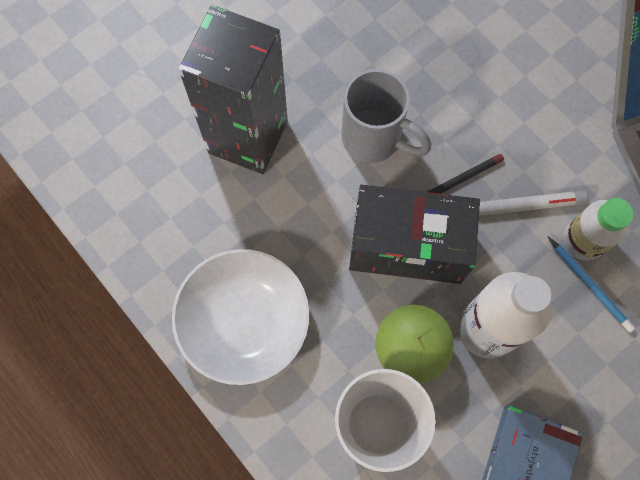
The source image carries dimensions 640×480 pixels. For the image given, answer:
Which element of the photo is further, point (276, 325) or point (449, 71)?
point (449, 71)

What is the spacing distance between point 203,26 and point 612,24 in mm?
502

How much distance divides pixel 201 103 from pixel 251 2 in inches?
9.49

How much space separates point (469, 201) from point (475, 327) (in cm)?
12.4

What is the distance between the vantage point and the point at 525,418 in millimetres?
749

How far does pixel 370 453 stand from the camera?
0.75 metres

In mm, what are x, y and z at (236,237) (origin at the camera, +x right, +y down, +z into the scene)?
(-90, -3, 827)

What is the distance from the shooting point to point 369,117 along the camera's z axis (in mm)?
862

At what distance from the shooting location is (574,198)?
0.82 meters

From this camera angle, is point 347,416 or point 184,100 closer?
point 347,416

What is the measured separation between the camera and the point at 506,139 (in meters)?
0.86

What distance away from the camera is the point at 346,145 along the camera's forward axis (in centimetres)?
84.3

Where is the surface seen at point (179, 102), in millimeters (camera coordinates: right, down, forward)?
(-159, -156, 871)

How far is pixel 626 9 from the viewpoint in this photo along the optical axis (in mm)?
759

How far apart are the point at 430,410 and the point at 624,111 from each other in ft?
1.32

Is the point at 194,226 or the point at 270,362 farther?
the point at 194,226

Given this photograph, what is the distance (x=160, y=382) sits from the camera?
4.809 ft
